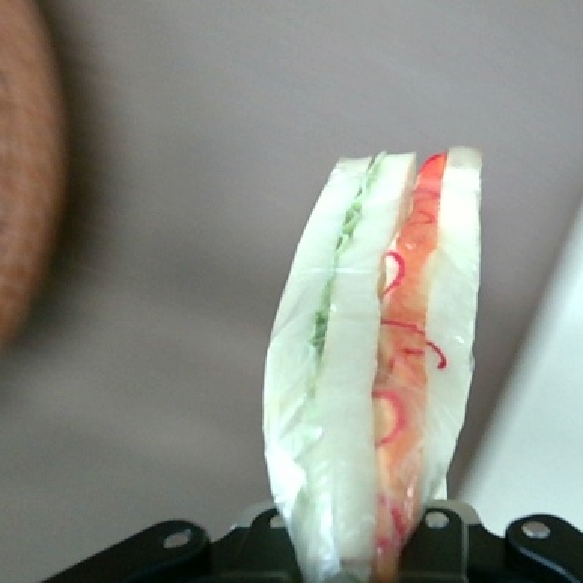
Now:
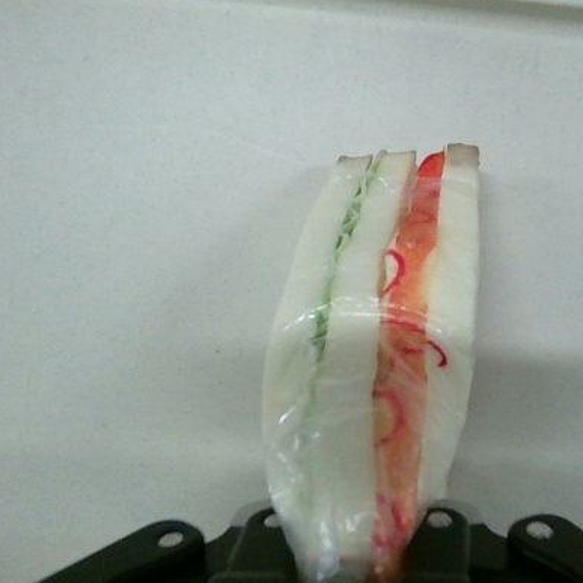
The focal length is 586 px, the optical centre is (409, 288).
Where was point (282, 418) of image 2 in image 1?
moved
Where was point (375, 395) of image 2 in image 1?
moved
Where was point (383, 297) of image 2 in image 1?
moved
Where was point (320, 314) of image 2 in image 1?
moved
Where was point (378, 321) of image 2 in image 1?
moved
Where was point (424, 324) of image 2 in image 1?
moved
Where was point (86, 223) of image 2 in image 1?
out of view
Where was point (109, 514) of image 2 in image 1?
out of view
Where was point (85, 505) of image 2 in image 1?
out of view
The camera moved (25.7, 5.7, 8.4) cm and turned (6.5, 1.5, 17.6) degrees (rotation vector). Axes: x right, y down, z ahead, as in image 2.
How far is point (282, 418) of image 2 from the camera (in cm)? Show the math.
Same point in image 1: it moved, so can't triangulate
Depth ≈ 12.6 cm
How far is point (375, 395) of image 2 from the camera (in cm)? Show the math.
Same point in image 1: it moved, so can't triangulate
Depth ≈ 12.3 cm
